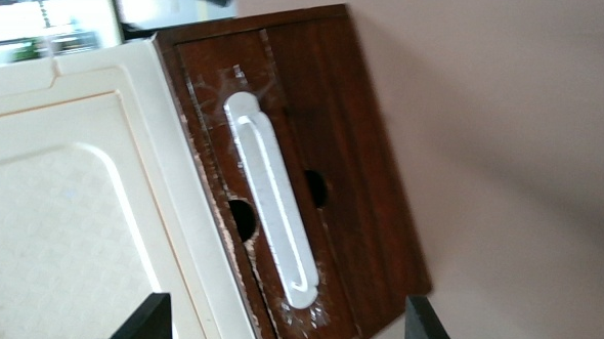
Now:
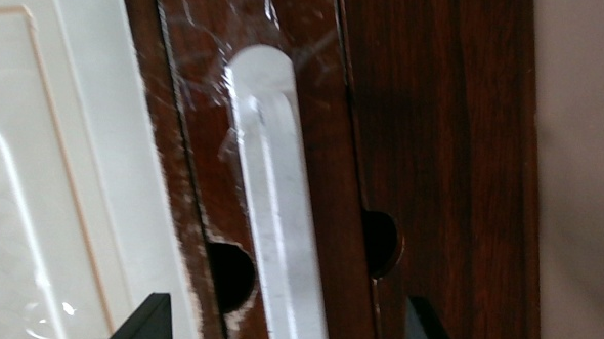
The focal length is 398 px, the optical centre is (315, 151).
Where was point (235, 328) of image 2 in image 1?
[251, 249]
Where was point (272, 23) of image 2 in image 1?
[242, 80]
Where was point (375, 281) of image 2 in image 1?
[320, 209]
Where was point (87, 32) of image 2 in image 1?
[147, 98]
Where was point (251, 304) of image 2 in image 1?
[257, 233]
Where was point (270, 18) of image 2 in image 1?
[241, 78]
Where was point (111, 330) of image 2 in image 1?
[179, 269]
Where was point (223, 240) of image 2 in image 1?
[237, 197]
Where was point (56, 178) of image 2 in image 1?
[139, 180]
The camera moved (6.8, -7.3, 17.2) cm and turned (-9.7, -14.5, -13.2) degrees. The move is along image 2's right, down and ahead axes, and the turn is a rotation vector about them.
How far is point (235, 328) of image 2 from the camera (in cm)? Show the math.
In image 1: (251, 249)
Lens distortion: small
Without the rotation = (251, 249) rotated by (9.7, 14.5, 13.2) degrees = (340, 174)
Shift in y = 174 - 328 = -154 px
Pixels from centre = 174 - 151 = 23 px
Depth = (focal length × move down - pixels from centre × move ahead) / shift = (398 × (-7.3) - 23 × 17.2) / (-154) = (-2905.4 - 395.6) / (-154) = -3301 / (-154) = 21.4 cm
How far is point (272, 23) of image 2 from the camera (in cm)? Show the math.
In image 1: (242, 80)
Lens distortion: small
Without the rotation = (242, 80) rotated by (9.7, 14.5, 13.2) degrees = (369, 5)
Shift in x = 369 - 272 = 97 px
Pixels from centre = 369 - 315 = 54 px
Depth = (focal length × move right - pixels from centre × move ahead) / shift = (398 × 6.8 - 54 × 17.2) / 97 = (2706.4 - 928.8) / 97 = 1777.6 / 97 = 18.3 cm
